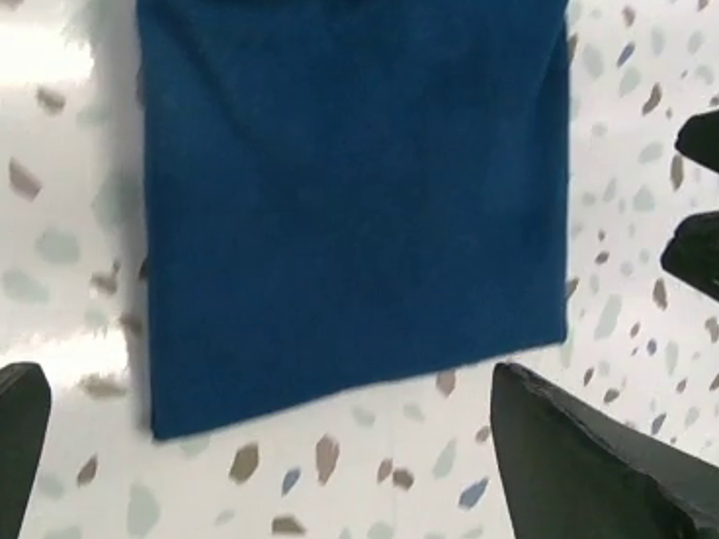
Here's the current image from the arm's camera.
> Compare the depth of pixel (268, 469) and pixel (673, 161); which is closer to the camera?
pixel (268, 469)
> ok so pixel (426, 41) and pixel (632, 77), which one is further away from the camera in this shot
pixel (632, 77)
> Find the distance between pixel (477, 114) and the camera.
33.1 centimeters
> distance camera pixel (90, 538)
27.2 centimeters
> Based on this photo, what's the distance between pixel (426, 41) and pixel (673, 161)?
20.4 centimeters
